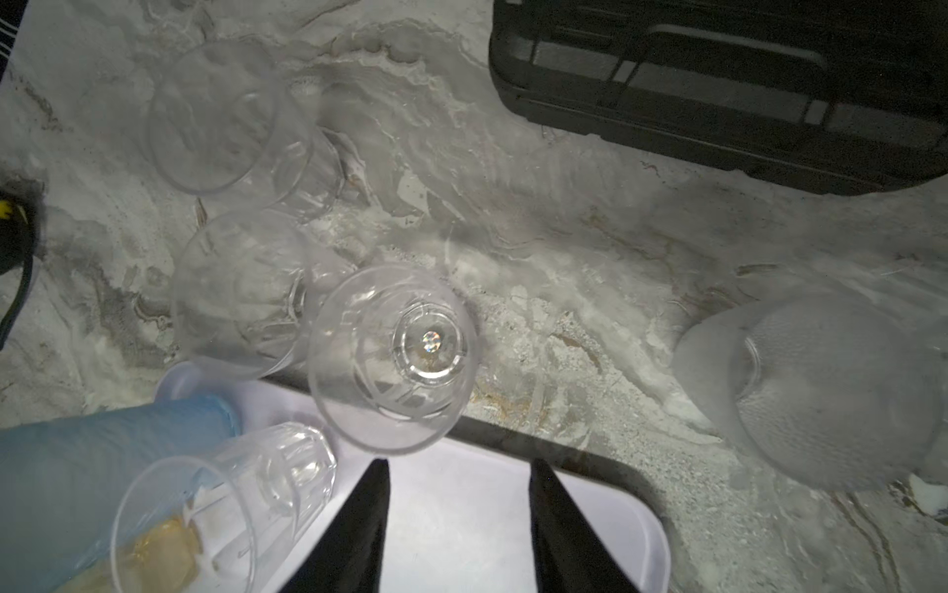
How far is the black case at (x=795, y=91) from the end of the gripper fingers?
A: 8.7 inches
B: 4.4 inches
Answer: A
